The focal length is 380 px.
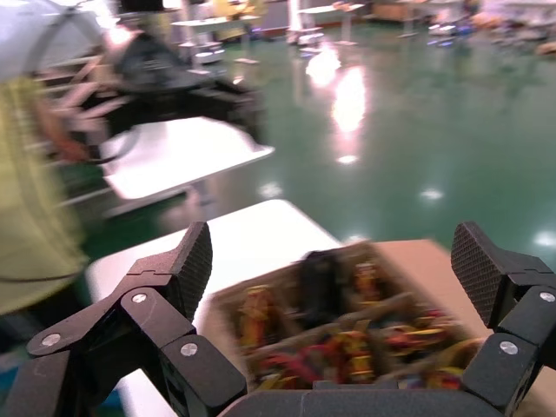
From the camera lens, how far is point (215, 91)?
12.14 inches

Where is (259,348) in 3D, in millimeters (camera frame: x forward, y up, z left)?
(420, -156, 20)

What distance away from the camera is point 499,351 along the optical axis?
0.07 metres

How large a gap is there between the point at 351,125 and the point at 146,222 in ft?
6.09

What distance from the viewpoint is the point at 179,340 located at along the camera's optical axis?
0.279 feet

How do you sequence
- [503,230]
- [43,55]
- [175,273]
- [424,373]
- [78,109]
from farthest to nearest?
[503,230]
[43,55]
[424,373]
[78,109]
[175,273]

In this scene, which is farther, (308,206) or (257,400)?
(308,206)

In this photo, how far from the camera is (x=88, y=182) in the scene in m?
2.19

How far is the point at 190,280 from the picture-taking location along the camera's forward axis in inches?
4.87

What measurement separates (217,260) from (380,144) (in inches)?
83.51

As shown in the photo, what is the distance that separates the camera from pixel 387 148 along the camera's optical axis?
268.5cm

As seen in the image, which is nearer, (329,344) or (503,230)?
(329,344)

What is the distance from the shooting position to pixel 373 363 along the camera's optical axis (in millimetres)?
416

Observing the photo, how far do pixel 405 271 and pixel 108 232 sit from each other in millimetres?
1686

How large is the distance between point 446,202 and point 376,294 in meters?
1.78

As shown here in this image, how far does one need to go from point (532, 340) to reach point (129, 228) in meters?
1.97

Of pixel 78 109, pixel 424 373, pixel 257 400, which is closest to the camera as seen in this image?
pixel 257 400

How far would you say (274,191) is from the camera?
2.25 meters

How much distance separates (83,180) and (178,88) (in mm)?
2155

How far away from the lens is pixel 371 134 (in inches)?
114.14

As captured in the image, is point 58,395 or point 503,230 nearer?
point 58,395

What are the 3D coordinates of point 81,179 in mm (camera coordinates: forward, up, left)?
(2224, 164, 1109)

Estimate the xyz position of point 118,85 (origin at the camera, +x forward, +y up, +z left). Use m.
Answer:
(0.306, 0.096, 0.124)
